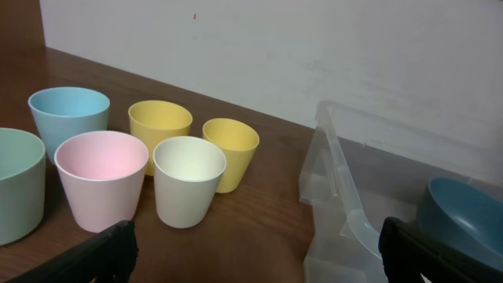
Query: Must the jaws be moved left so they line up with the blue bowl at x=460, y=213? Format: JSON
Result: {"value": false}
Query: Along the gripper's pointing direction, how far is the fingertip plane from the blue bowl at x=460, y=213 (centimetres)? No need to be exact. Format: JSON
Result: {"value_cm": 22}
